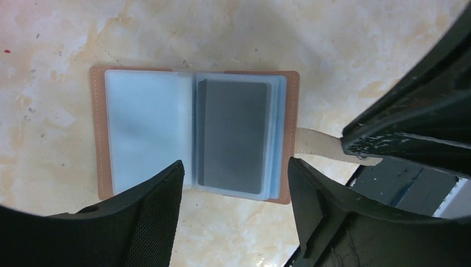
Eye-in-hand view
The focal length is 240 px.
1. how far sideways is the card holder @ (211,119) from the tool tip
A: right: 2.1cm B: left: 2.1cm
B: left: 2.1cm
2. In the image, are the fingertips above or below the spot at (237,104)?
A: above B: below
B: below
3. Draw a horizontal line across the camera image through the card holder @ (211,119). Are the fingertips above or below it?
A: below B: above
A: below
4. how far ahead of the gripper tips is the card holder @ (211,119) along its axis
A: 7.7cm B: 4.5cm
B: 4.5cm
